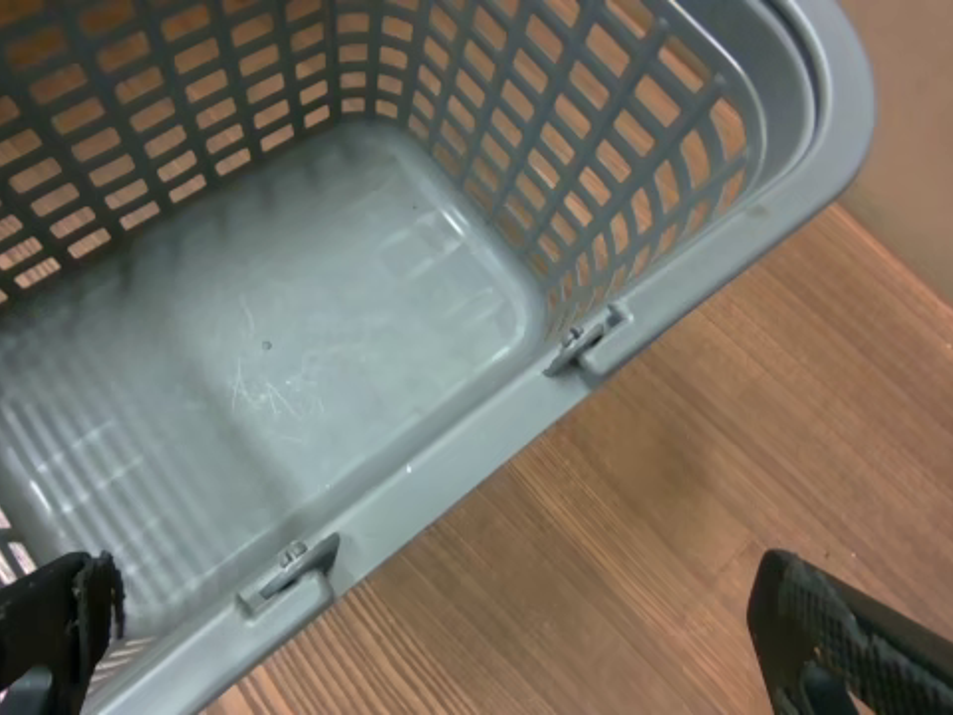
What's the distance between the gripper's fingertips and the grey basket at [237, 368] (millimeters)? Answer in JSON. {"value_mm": 355}
